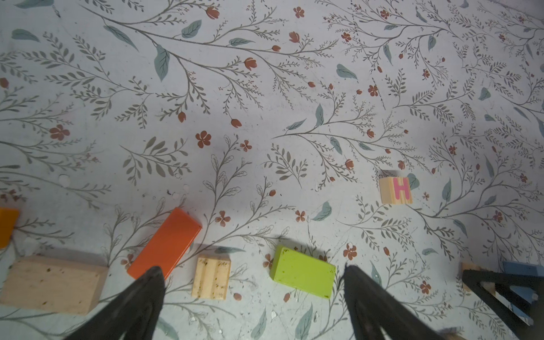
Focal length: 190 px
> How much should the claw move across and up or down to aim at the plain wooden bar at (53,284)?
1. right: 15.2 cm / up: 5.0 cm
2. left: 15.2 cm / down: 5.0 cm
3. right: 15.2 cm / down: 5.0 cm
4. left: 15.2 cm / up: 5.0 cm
2
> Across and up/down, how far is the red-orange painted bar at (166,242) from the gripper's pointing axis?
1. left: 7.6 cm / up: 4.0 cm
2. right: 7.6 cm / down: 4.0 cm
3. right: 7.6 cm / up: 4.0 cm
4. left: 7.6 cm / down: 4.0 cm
4
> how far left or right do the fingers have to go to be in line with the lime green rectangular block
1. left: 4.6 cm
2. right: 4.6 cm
2
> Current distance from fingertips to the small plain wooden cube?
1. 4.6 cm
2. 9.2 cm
2
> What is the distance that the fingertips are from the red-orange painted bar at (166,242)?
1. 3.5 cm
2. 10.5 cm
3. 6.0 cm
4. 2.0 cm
2
